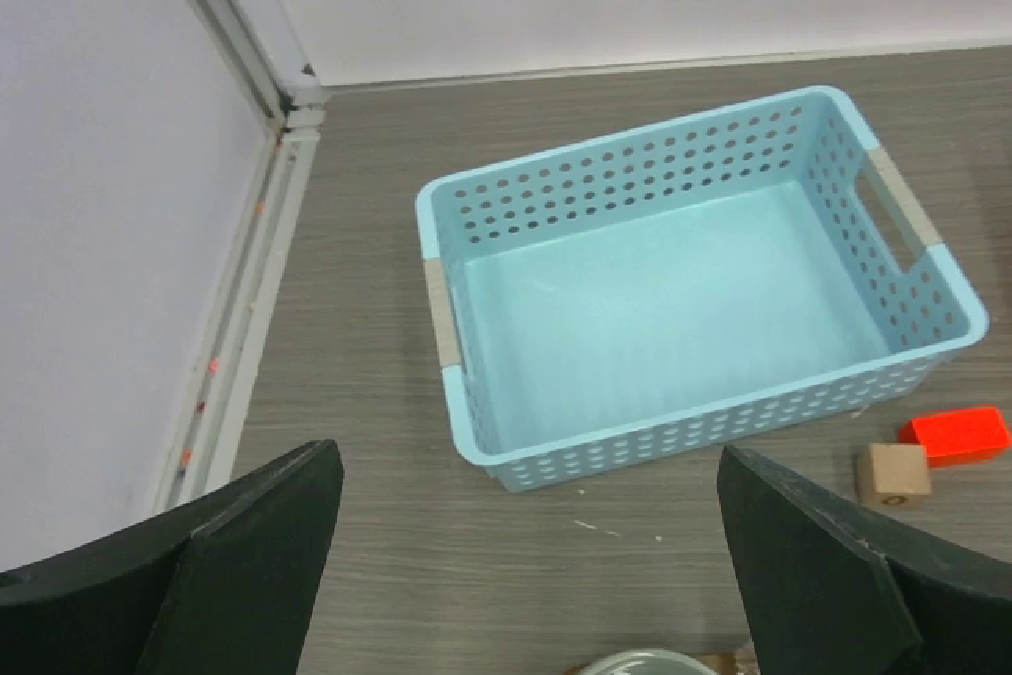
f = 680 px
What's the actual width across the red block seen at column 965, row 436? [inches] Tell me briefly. Close to 1.2 inches.
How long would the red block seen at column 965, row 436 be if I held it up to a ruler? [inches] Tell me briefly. Approximately 2.0 inches.
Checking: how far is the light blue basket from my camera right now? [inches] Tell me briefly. The depth is 19.0 inches.
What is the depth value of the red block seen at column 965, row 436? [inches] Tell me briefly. I'd estimate 15.4 inches.
